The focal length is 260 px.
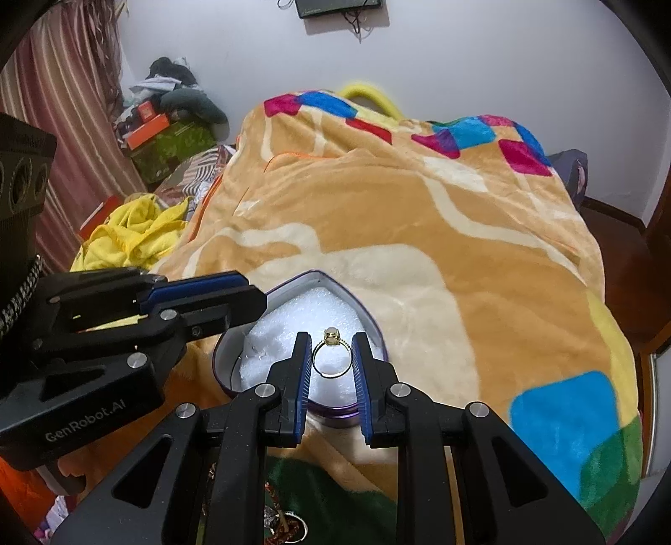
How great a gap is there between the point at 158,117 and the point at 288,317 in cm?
157.9

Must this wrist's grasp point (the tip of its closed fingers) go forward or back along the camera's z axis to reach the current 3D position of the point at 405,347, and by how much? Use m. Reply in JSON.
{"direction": "forward", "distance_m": 0.030}

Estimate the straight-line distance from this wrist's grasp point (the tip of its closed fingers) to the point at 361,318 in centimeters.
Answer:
3.5

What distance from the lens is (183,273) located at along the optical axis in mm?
235

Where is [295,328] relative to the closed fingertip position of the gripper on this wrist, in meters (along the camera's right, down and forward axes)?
(-0.022, -0.003, 0.037)

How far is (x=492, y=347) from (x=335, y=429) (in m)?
0.112

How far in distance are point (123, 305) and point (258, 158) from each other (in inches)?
18.32

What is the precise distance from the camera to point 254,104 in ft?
4.213

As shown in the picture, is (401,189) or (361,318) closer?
(361,318)

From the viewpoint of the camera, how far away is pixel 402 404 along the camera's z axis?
0.071 metres

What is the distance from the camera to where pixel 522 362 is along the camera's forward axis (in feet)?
0.415

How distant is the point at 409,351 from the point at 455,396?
43 millimetres

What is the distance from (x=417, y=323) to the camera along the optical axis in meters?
0.169

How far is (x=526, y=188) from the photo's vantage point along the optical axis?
364 mm

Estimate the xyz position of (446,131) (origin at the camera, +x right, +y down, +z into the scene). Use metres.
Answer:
(0.290, -0.354, 0.507)

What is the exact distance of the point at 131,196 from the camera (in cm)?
82.6

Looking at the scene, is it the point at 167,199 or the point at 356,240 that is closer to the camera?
the point at 356,240

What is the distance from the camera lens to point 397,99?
3.432 ft

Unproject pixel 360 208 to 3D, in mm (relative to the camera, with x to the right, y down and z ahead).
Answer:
(31, -64, 232)

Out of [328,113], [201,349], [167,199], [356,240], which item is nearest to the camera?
[201,349]

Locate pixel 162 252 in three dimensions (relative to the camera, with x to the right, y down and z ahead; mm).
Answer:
(-336, -52, 453)

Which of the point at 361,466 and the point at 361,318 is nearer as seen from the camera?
the point at 361,466

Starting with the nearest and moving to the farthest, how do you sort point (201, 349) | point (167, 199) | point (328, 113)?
point (201, 349) → point (328, 113) → point (167, 199)

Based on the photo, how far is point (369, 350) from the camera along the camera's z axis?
104 millimetres

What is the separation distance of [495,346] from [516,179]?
0.429m

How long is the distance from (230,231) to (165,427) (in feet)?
0.779

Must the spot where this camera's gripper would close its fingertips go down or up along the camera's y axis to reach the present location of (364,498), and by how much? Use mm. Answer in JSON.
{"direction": "down", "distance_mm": 71}
